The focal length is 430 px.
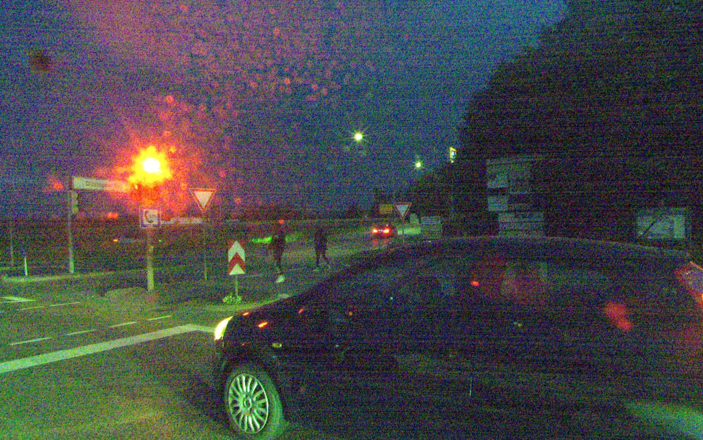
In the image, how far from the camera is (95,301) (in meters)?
10.5

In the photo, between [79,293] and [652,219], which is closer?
[79,293]

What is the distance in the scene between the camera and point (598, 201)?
71.6 feet

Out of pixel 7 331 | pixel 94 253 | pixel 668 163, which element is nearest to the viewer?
pixel 7 331

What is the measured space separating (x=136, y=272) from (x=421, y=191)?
4147 centimetres

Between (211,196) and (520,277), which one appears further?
(211,196)

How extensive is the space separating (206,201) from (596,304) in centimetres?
1265

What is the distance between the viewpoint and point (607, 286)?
2.07 meters

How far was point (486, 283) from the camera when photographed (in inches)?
92.4

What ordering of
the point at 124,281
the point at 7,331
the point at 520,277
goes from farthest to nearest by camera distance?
1. the point at 124,281
2. the point at 7,331
3. the point at 520,277

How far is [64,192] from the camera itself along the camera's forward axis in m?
17.5

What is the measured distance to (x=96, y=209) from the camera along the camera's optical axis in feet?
38.2

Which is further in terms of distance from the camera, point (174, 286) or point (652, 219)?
point (652, 219)

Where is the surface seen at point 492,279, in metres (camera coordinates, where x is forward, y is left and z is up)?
(2.37, -0.79, -0.32)

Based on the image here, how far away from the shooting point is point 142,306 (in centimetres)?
964

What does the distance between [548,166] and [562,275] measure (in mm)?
20408

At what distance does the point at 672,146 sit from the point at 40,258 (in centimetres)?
3682

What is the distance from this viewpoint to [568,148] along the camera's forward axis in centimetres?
2242

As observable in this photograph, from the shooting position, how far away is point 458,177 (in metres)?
25.8

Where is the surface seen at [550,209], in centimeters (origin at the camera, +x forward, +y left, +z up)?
(2520, -1182, 59)

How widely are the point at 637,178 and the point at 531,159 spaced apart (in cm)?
624

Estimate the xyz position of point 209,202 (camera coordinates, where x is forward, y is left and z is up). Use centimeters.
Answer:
(1394, 452, 54)

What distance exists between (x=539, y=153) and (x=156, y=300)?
1915 centimetres
